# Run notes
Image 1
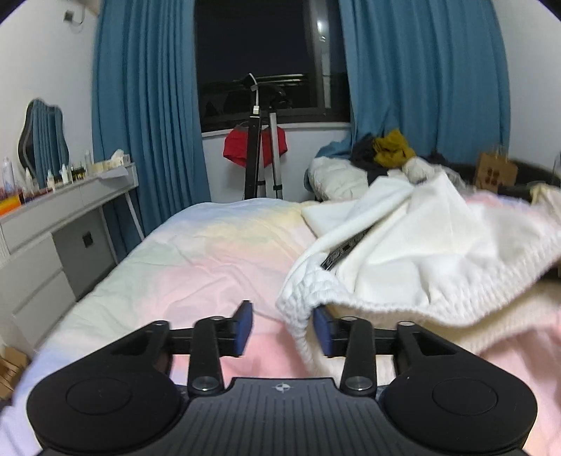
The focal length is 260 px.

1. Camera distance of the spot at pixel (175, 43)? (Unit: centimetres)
120 centimetres
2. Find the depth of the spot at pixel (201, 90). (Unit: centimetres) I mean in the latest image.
149 centimetres
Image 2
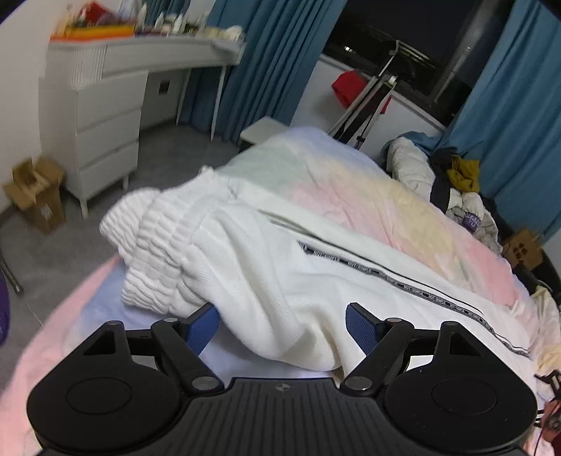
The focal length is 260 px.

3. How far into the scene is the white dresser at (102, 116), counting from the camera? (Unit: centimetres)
77 centimetres
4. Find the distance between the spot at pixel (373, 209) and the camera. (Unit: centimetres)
57 centimetres
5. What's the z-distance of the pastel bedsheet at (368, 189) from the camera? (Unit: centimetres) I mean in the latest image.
61 centimetres
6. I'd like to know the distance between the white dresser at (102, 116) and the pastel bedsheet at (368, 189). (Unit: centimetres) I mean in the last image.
102 centimetres
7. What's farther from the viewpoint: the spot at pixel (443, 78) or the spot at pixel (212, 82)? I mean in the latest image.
the spot at pixel (212, 82)
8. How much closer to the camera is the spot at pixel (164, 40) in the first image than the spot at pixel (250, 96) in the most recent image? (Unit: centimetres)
50 centimetres
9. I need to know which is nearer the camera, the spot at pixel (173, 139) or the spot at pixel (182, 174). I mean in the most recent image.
the spot at pixel (182, 174)
